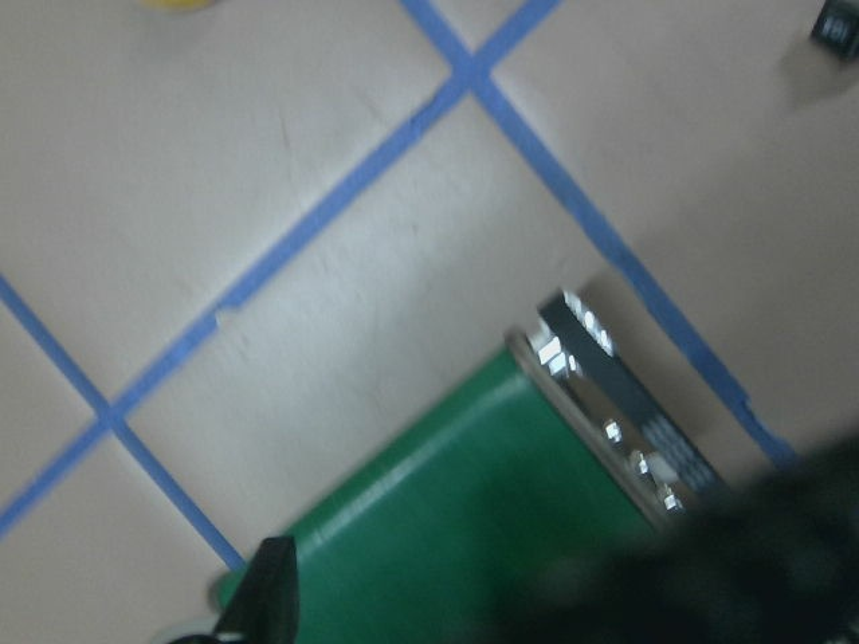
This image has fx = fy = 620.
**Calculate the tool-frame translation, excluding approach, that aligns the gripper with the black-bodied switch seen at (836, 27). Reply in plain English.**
The alignment correction needed for the black-bodied switch seen at (836, 27) in gripper coordinates is 13.9 centimeters to the right and 16.0 centimeters up.

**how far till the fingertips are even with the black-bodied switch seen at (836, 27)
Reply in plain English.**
The fingertips would draw level with the black-bodied switch seen at (836, 27) after a forward move of 9.3 centimeters.

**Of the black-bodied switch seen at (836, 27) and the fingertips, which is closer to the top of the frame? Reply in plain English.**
The black-bodied switch seen at (836, 27) is nearer the top of the frame than the fingertips.

